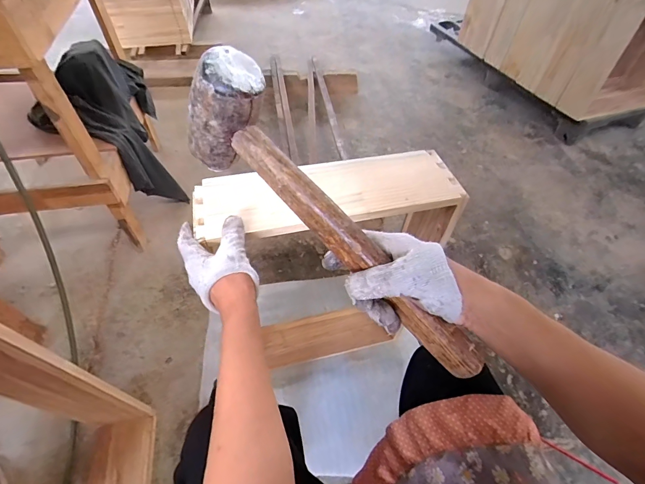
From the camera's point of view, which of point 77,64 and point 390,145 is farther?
point 390,145

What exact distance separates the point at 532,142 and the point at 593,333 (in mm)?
987

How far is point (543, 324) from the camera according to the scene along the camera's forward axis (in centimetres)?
28.2

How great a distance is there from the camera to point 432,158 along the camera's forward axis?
55.1cm

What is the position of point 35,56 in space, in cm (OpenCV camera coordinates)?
(-54.4, -35.0, 63.4)

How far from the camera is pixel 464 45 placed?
186.8 centimetres

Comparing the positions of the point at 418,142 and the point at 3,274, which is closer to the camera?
the point at 3,274

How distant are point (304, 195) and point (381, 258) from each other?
88mm

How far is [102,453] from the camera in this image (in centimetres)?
73.9

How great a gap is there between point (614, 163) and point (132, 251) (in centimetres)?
220.1

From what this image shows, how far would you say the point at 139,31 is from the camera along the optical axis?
159.2 cm

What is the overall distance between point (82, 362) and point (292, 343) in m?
0.54

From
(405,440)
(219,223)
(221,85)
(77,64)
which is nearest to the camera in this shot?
(221,85)

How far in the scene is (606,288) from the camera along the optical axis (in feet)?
3.65

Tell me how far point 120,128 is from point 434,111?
1241mm

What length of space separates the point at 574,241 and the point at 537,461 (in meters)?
1.06

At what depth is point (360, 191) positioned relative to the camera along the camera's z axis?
49.6cm

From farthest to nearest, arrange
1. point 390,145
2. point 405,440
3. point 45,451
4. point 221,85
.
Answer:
point 390,145 > point 45,451 > point 405,440 > point 221,85

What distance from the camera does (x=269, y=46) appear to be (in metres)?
2.02

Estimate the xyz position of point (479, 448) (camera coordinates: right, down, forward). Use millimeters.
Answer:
(202, 266, 423)

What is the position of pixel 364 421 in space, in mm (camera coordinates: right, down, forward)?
(102, 438, 809)

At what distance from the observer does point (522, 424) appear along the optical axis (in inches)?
17.68
